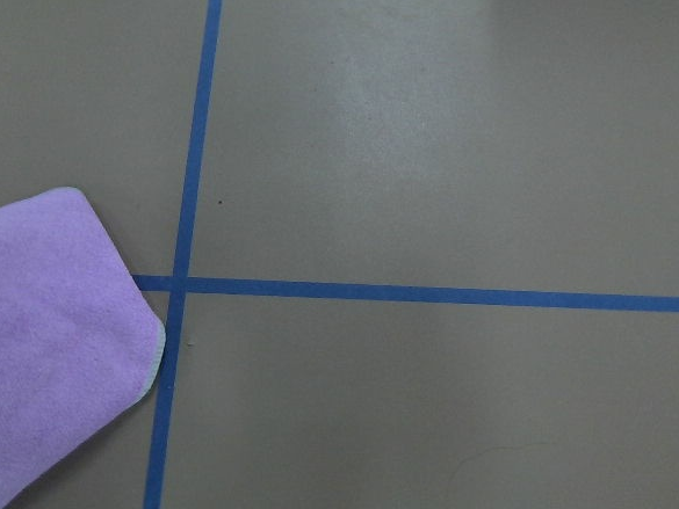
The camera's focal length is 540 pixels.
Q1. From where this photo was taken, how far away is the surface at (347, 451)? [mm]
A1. Somewhere near 325 mm.

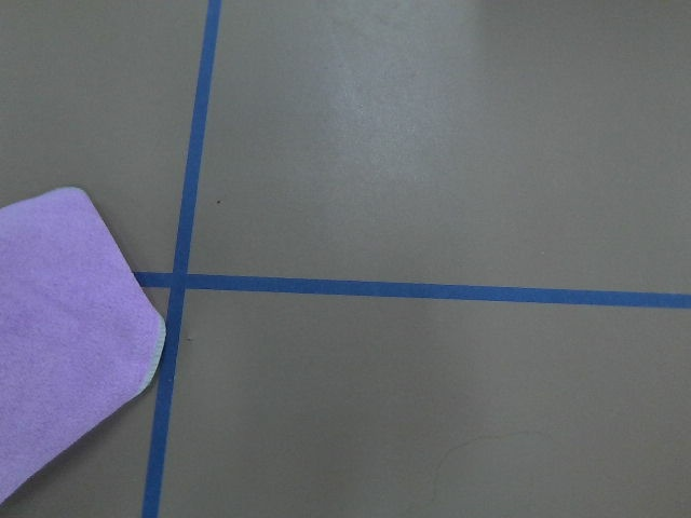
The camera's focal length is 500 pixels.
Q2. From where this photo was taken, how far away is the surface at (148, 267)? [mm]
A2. Somewhere near 337 mm.

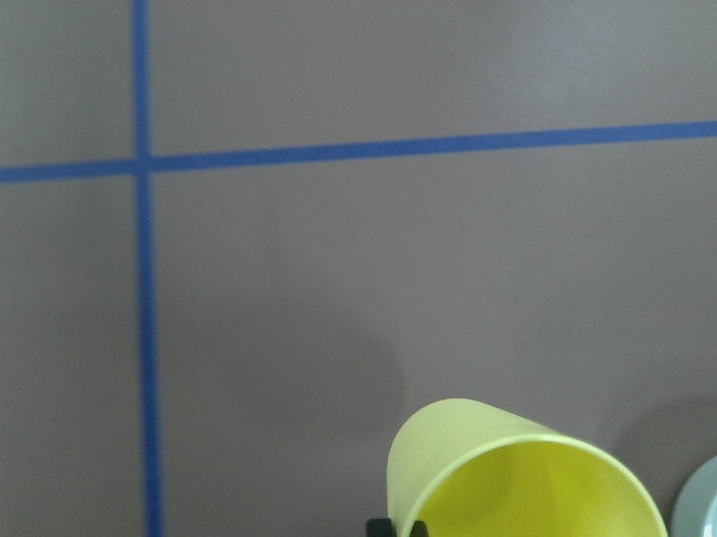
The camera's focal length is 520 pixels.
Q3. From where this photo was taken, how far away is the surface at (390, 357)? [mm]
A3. Somewhere near 297 mm.

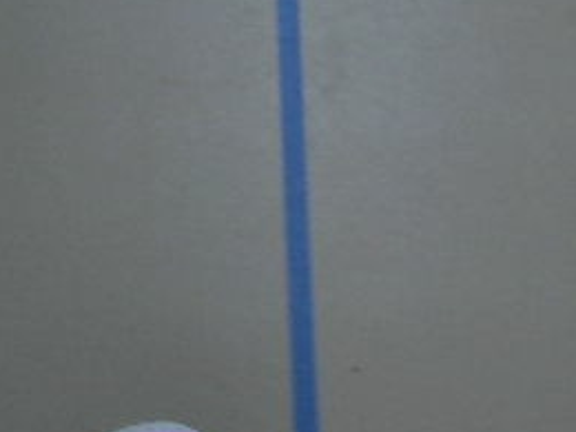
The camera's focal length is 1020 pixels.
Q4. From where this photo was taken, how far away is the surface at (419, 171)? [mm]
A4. Somewhere near 443 mm.

